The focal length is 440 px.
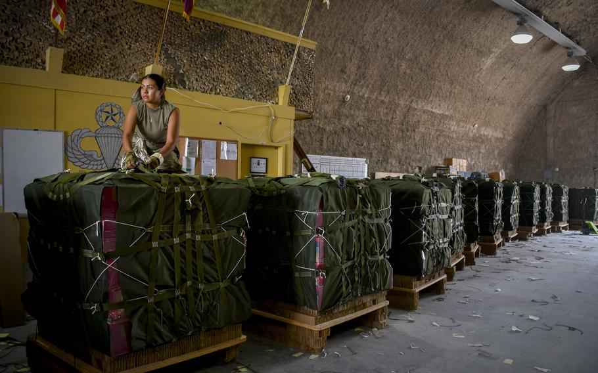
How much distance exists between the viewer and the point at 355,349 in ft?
13.1

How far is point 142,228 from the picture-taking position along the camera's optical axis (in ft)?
9.53

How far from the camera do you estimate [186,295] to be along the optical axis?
3131 millimetres

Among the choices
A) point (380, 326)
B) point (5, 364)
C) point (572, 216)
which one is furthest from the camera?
point (572, 216)

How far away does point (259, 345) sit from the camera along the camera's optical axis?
4.05 metres

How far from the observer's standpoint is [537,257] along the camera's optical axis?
9312 millimetres

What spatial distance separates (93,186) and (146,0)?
5.39 metres

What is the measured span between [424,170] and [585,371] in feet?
41.8

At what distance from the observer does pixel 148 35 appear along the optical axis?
7.25 meters

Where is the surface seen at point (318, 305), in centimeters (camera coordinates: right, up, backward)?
(17, -104, -385)

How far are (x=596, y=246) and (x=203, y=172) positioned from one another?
998 centimetres

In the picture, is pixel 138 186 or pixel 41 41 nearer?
pixel 138 186

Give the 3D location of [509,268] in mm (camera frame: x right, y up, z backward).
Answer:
(3841, -1492, -8086)

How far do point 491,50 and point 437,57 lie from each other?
124 inches

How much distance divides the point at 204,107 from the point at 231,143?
855mm

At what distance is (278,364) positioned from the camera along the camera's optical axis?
3607mm

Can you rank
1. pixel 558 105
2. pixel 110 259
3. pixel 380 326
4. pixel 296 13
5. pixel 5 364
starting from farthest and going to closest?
pixel 558 105 → pixel 296 13 → pixel 380 326 → pixel 5 364 → pixel 110 259

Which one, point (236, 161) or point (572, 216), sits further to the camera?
point (572, 216)

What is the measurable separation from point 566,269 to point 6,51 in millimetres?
9611

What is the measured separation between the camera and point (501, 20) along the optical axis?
48.5 feet

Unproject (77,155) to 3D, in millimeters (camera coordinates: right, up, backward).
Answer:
(-3197, 451, -6410)

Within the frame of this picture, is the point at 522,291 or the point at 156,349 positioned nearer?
the point at 156,349

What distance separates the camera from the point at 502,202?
10.2 m
